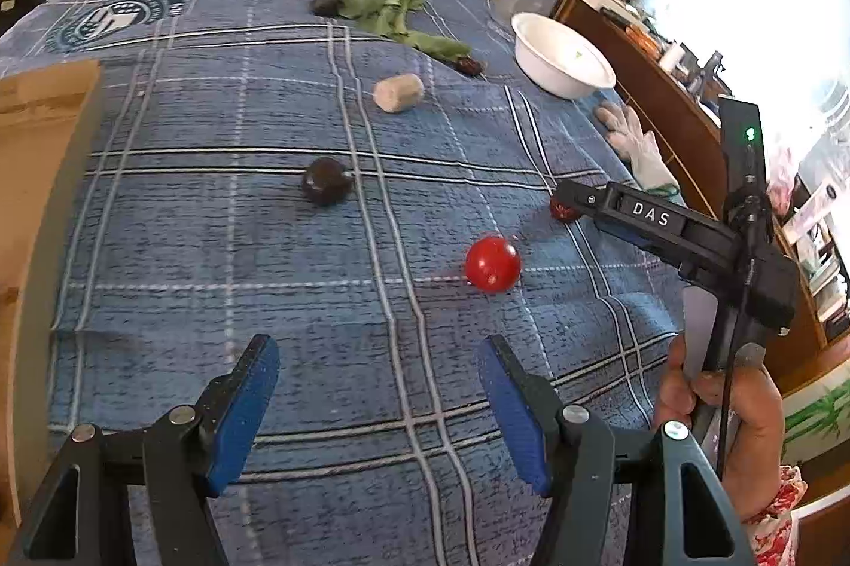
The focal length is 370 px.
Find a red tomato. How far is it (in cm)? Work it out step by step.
Pixel: (492, 265)
Edge pixels: (492, 236), (492, 291)
Size in the image = 291 - 236 = 55 px
True size ≈ 2.8 cm
Depth = focal length * true size / size in the image = 370 * 2.8 / 55 = 18.8 cm
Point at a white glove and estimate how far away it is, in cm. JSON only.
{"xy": [638, 149], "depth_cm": 33.8}
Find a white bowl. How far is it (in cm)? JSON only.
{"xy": [558, 52], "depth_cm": 40.9}
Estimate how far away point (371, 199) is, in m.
0.207
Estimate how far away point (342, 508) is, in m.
0.111
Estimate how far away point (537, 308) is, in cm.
19.7
